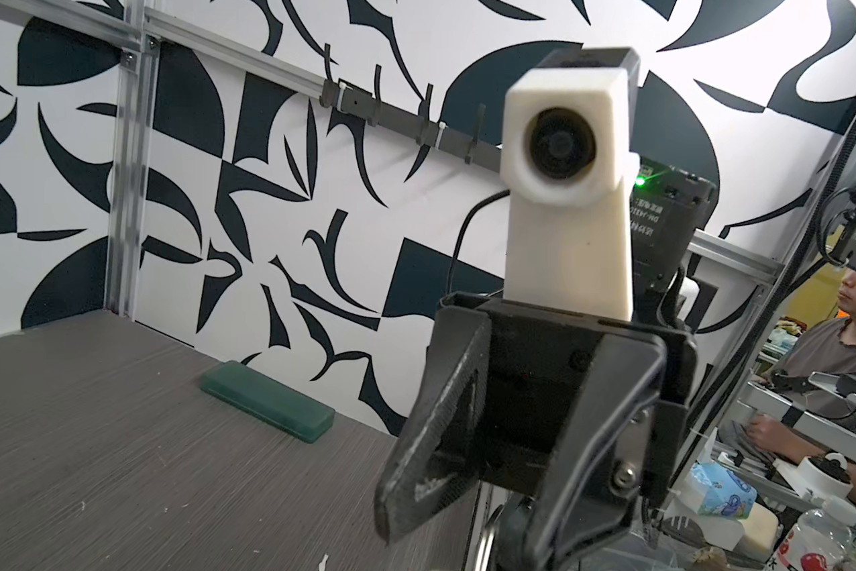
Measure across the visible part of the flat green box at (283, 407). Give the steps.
Actual size ≈ 20.7 cm
Opposite edges: (206, 370), (327, 429)
Size in the image = √((327 - 206)² + (429 - 370)²) = 135 px
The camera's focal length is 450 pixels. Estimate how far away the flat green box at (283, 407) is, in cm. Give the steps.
Distance = focal length · actual size / size in the image = 450 · 20.7 / 135 = 69.0 cm
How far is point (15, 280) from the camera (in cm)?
65.0
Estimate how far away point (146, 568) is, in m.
0.42
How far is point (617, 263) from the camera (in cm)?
15.7
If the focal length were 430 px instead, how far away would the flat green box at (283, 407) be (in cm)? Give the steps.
Distance = focal length · actual size / size in the image = 430 · 20.7 / 135 = 65.9 cm
